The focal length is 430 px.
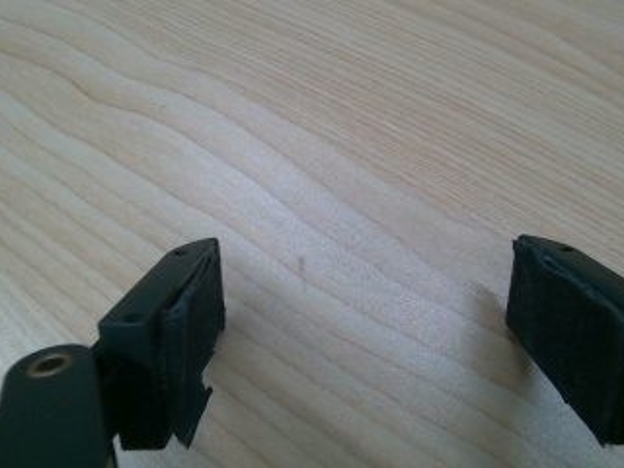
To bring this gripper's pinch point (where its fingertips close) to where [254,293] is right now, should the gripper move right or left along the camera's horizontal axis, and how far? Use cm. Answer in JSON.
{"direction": "left", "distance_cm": 2.8}

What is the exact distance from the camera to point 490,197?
12.1cm

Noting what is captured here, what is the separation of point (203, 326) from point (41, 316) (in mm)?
57

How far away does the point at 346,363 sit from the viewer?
0.327 ft

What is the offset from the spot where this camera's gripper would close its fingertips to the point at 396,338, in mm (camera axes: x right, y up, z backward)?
(7, -19, 10)

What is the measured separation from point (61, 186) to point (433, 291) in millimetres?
112

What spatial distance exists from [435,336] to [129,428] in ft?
0.225

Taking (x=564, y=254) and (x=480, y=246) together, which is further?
(x=480, y=246)

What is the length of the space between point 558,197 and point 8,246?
156 millimetres

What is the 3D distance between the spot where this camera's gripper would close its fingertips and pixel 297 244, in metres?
0.018

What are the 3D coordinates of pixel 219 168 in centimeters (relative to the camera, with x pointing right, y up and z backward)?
(-2.8, 2.0, -13.0)

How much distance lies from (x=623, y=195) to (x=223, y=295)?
117 millimetres

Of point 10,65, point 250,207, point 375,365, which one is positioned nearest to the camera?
point 375,365

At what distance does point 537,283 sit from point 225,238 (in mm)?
78

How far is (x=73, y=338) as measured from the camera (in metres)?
0.105

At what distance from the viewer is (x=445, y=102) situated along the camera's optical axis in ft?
0.463

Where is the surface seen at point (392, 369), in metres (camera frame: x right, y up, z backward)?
(0.019, -0.032, -0.098)

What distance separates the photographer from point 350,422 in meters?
0.093

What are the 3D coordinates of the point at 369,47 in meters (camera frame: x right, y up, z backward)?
(0.021, 0.069, -0.156)

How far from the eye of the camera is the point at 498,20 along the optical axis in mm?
163

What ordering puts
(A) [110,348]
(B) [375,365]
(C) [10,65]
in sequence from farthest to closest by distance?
(C) [10,65] → (B) [375,365] → (A) [110,348]

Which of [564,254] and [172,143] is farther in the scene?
[172,143]

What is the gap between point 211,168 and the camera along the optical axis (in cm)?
13.0

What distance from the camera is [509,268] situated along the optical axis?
110 millimetres

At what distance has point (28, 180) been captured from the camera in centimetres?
13.0

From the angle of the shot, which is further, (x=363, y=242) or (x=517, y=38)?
(x=517, y=38)

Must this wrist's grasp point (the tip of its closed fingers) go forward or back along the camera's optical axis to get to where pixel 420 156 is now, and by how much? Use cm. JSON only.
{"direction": "forward", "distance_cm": 1.8}
